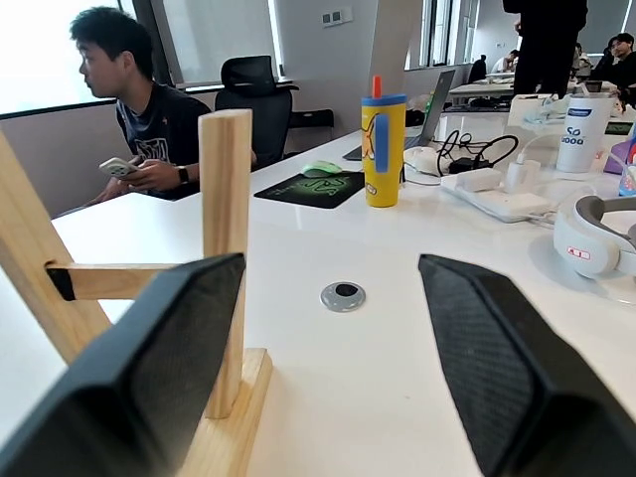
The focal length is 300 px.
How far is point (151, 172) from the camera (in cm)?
91.3
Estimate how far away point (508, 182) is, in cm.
57.1
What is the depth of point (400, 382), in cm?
27.3
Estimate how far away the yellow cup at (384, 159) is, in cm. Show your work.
True size ≈ 20.7 cm
Edge pixels: (384, 96), (384, 207)
Apparent size = 207 - 96 = 111 px
Distance from the camera = focal length * true size / apparent size = 300 * 20.7 / 111 = 55.9 cm
